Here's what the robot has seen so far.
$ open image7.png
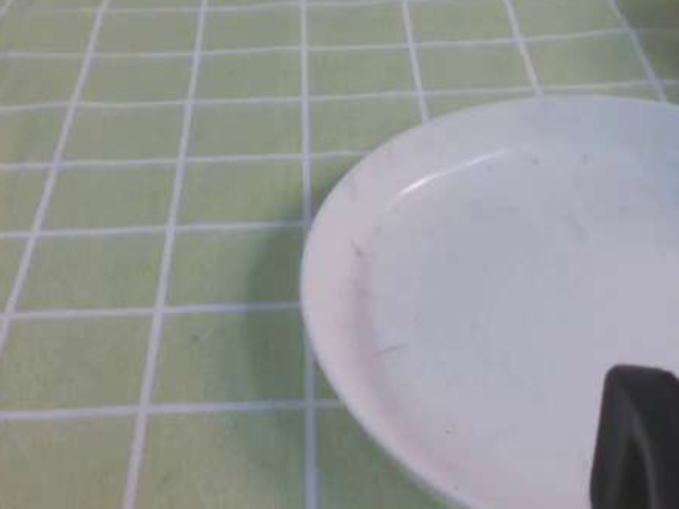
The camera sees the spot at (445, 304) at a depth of 29.3 centimetres.
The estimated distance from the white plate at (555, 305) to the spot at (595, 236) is 3.7 centimetres.
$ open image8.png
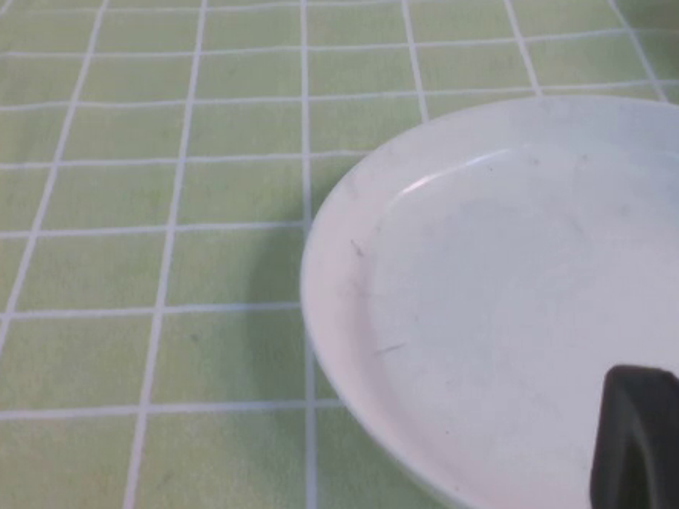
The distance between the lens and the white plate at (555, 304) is 29.2 centimetres.
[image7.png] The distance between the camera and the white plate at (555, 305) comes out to 29.2 centimetres.
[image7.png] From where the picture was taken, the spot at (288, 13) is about 44.2 centimetres away.
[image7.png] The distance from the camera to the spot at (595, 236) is 31.4 centimetres.
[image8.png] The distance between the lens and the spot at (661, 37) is 41.3 centimetres.
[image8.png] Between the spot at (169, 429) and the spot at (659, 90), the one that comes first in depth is the spot at (169, 429).
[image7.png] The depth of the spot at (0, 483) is 25.3 centimetres.
